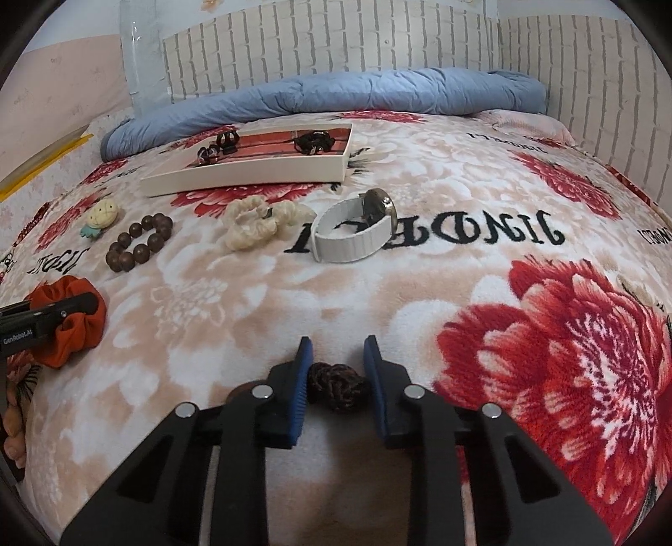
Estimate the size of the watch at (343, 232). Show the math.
True span ≈ 7.0 cm
Endpoints: (310, 246), (396, 212)
Span in pixels = sqrt((396 - 310)^2 + (246 - 212)^2) = 92 px
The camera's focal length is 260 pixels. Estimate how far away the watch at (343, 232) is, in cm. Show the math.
Depth = focal length * true span / span in pixels = 260 * 7.0 / 92 = 19.8 cm
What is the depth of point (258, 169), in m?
0.29
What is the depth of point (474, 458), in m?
0.05
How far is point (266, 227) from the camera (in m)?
0.19
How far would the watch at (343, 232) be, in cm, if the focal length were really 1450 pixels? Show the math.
Depth = focal length * true span / span in pixels = 1450 * 7.0 / 92 = 110.3 cm
